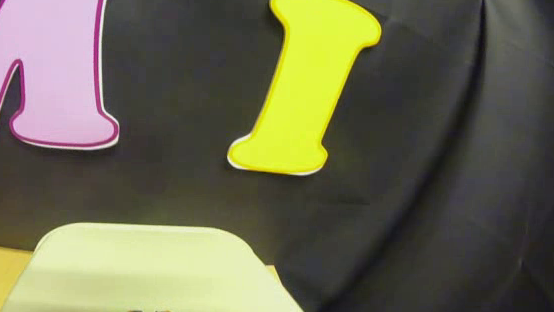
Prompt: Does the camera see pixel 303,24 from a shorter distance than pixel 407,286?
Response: Yes

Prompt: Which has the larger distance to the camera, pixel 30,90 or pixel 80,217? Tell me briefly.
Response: Pixel 80,217 is further.

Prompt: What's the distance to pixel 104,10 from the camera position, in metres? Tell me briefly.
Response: It's 0.287 metres away.

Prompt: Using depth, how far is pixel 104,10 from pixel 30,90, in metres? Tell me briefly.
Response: About 0.145 metres, straight-line.

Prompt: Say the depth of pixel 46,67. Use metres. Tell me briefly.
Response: Close to 0.289 metres.

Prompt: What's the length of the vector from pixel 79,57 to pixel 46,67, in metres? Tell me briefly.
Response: About 0.043 metres apart.

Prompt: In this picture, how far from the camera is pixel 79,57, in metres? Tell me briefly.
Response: 0.301 metres, roughly.

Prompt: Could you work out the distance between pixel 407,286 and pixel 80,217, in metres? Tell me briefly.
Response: Estimated: 0.655 metres.

